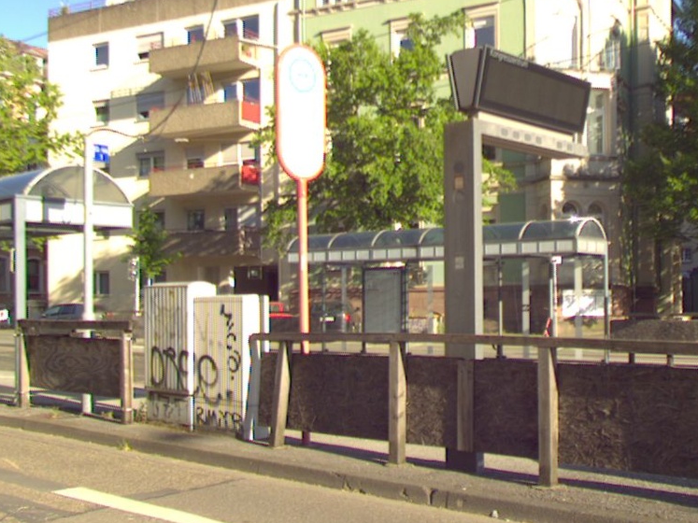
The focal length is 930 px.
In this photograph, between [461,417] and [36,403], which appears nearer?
[461,417]

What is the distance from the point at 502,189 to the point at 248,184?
11616 millimetres

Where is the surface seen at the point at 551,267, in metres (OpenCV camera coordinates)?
(4.41, 0.13, 19.94)

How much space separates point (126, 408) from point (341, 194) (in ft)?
69.3

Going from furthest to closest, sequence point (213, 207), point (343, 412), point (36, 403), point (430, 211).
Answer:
point (213, 207) → point (430, 211) → point (36, 403) → point (343, 412)

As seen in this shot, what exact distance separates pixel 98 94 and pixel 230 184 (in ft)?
35.0

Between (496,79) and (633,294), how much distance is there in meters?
34.3

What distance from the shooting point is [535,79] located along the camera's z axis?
24.9ft

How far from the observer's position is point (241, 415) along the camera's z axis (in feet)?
28.7

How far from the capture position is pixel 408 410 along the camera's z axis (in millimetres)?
7302

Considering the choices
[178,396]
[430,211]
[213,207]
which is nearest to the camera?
[178,396]

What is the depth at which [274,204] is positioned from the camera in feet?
115

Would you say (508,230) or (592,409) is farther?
(508,230)

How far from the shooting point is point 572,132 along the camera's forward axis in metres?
8.19

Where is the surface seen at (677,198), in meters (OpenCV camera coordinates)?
(10.79, -1.99, 29.99)

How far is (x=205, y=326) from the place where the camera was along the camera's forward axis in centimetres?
916

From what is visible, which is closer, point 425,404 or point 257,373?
point 425,404

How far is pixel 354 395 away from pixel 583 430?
2.22 metres

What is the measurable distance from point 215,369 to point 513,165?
2802cm

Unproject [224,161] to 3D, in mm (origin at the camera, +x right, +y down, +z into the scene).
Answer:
(-5591, -4446, 43045)

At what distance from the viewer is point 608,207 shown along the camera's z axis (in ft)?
113

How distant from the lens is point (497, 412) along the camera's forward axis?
22.1 ft

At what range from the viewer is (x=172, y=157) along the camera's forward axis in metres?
44.5
